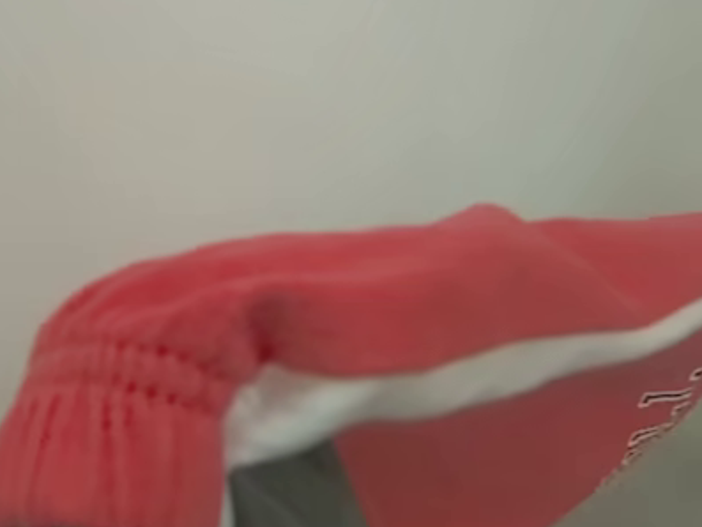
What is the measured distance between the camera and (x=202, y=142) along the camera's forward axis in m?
0.391

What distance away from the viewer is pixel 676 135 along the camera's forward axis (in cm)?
66.3

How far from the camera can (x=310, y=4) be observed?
0.405 meters

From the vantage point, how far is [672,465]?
43.2cm

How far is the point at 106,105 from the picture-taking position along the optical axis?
35.1 cm

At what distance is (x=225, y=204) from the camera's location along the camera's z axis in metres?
0.414

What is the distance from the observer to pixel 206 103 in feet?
1.261
